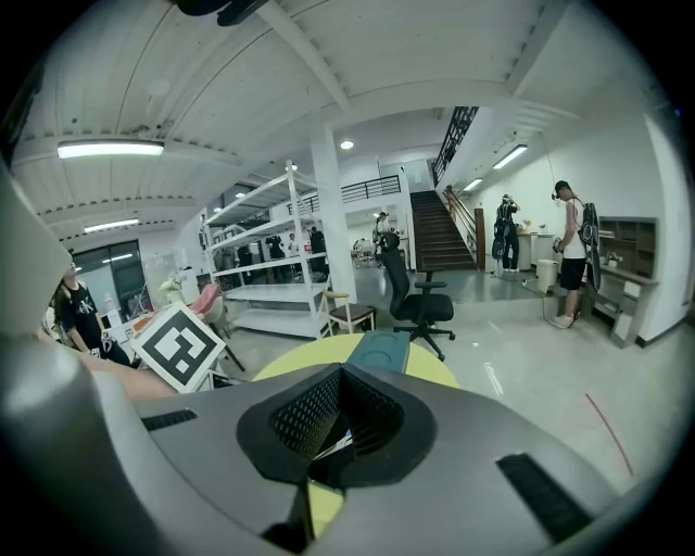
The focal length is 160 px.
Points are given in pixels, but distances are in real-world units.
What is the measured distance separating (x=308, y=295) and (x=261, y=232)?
3.203 ft

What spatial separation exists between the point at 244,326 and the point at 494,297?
10.504 feet

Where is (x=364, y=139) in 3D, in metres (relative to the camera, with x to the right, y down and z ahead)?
(0.677, -4.861, 4.498)

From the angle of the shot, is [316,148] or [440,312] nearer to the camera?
[440,312]

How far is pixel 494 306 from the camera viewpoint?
4.682 ft

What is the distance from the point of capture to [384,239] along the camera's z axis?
141.1 cm

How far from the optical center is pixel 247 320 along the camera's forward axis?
2152mm

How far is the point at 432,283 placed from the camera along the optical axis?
1113mm

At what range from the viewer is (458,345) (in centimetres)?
134.4

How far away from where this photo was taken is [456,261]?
296.2 centimetres

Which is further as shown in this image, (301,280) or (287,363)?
(301,280)

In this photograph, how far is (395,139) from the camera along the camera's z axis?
452.7 cm

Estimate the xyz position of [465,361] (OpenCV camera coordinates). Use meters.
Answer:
(1.046, 0.680, 1.146)

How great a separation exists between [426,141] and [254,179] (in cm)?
627.9

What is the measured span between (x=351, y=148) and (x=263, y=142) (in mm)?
4523

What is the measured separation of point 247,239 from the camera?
2.02 meters

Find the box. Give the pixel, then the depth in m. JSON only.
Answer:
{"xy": [381, 350], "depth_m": 0.438}

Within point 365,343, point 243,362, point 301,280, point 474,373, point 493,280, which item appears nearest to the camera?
point 365,343
